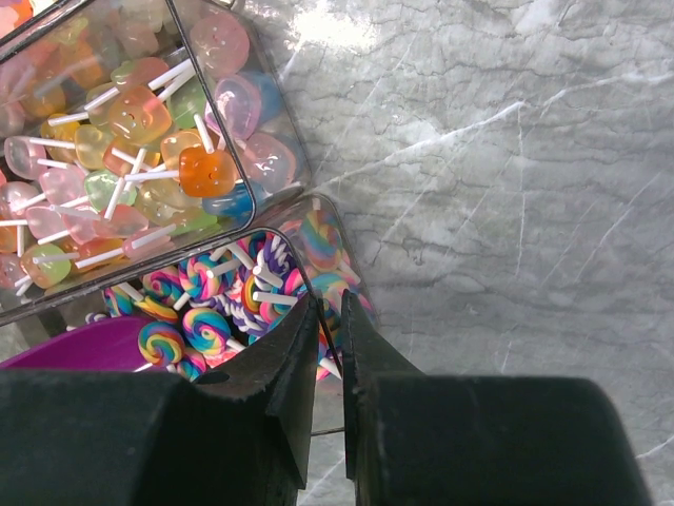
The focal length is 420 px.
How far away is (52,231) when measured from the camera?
0.661ft

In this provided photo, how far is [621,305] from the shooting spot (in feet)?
0.551

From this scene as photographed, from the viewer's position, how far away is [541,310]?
17.6cm

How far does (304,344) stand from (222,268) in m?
0.096

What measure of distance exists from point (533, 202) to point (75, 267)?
0.703 feet

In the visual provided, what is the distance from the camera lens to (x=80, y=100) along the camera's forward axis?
18.1 cm

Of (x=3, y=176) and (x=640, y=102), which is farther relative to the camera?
(x=3, y=176)

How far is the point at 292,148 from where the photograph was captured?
0.550 ft

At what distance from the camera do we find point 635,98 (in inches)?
5.69

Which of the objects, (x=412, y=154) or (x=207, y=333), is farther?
(x=207, y=333)

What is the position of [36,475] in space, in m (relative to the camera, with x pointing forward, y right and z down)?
(0.029, -0.022, 0.016)

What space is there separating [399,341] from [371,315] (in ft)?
0.067

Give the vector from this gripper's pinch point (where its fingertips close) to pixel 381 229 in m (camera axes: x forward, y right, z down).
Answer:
(0.032, 0.021, -0.028)

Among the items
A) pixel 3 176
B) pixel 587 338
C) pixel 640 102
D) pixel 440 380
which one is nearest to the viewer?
pixel 440 380

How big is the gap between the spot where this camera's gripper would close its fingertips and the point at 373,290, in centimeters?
4.6

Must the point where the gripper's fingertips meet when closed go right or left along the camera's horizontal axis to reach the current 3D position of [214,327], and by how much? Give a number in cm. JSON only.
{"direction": "left", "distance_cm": 5.5}

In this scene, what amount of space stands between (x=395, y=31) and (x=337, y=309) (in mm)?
106

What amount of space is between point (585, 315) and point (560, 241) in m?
0.035

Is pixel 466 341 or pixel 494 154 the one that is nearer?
pixel 494 154

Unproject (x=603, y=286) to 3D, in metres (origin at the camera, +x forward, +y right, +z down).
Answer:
(0.167, 0.105, 0.014)

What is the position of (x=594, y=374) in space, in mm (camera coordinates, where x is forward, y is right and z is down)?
(180, 109, 54)

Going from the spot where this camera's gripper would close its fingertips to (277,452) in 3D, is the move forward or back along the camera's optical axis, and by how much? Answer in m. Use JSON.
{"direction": "back", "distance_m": 0.092}

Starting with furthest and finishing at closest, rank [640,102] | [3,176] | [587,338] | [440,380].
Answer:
1. [3,176]
2. [587,338]
3. [640,102]
4. [440,380]

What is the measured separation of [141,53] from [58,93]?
0.152 ft

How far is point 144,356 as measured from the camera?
0.658 feet

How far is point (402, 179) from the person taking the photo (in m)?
0.172

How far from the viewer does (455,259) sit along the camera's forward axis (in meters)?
0.178
